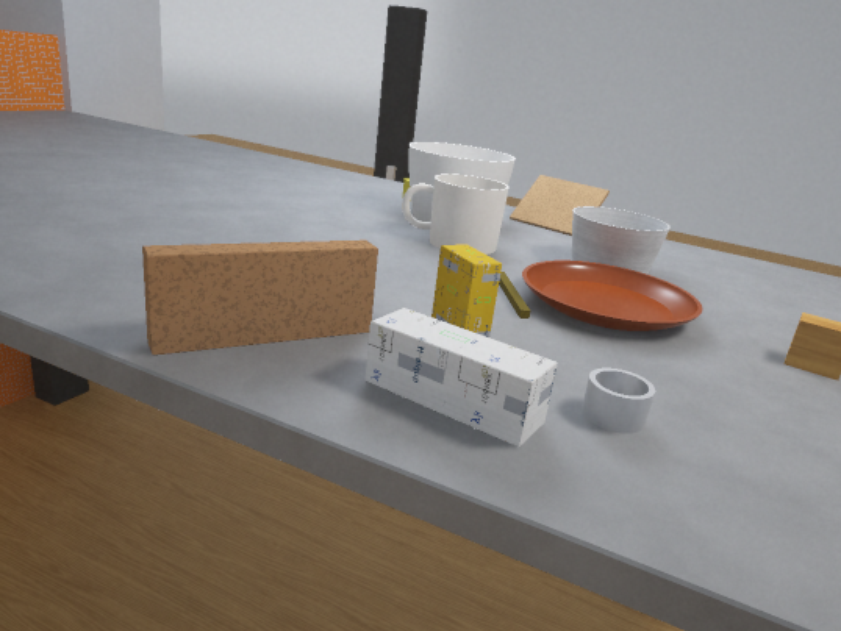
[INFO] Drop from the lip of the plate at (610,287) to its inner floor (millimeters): 17
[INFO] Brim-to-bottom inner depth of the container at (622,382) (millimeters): 21
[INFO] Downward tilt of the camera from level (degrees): 22
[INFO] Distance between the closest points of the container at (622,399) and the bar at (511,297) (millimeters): 162
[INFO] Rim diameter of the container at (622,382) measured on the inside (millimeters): 38
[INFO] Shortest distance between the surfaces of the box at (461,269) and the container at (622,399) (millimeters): 102
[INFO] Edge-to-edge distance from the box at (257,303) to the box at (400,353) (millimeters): 61
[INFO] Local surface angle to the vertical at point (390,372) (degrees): 0
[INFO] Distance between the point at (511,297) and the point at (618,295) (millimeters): 138
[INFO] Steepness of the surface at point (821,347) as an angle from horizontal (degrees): 90
